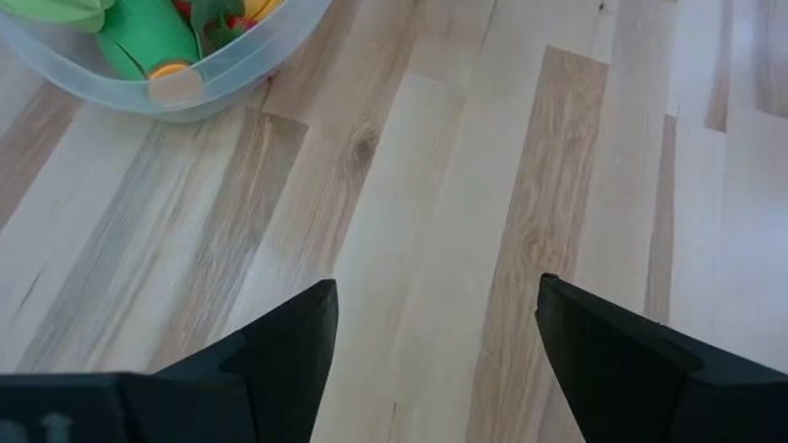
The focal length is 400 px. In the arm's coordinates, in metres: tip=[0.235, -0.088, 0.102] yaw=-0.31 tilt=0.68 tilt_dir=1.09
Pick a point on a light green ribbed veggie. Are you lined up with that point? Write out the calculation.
Light green ribbed veggie: pixel (89, 22)
Spot straight below the gripper: (389, 326)
Gap right in the image ≈ -0.148 m
Gap up in the image ≈ 0.132 m
Image right, in the arm's axes = (cos(yaw), sin(yaw)) = (cos(-0.31), sin(-0.31)) = (0.952, -0.305)
Image up, in the arm's axes = (-sin(yaw), cos(yaw)) = (0.305, 0.952)
Move = gap right · image right + gap up · image up = -0.148 · (0.952, -0.305) + 0.132 · (0.305, 0.952) = (-0.101, 0.171) m
Goal = tip + move = (0.235, -0.088) + (-0.101, 0.171) = (0.134, 0.083) m
Distance to move = √((-0.101)² + 0.171²) = 0.199 m
Lined up (within 0.02 m)? 0.199 ≥ 0.02, so no
